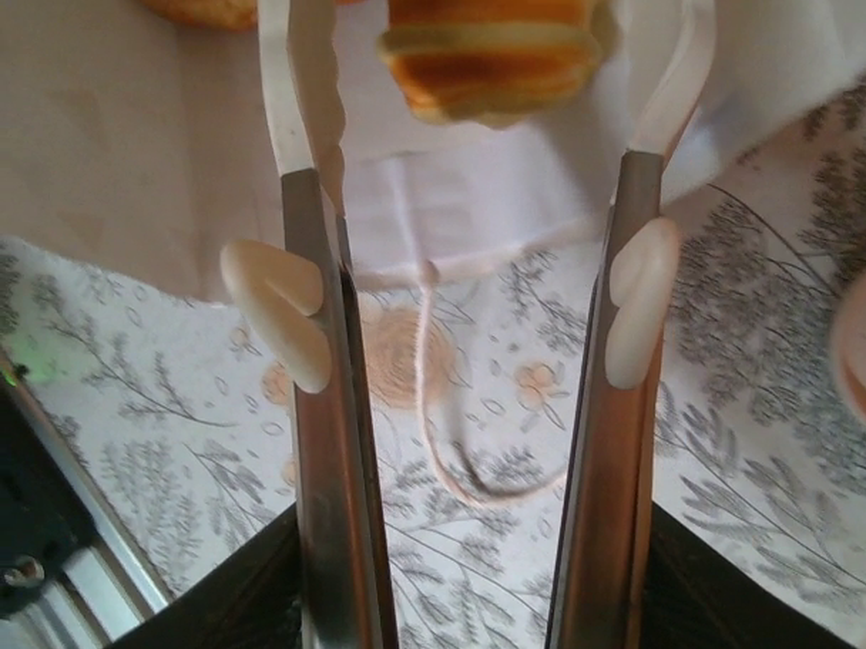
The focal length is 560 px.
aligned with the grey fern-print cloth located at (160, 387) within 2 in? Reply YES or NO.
NO
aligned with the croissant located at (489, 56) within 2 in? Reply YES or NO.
NO
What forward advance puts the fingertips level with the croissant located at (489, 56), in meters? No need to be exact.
Still 0.10 m.
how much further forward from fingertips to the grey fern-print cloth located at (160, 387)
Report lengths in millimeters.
About 141 mm along the axis.
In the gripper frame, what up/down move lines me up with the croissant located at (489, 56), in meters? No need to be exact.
It's 0.07 m up.
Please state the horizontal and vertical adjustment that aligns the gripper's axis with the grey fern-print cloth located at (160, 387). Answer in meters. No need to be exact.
You'd move 0.14 m left and 0.06 m down.
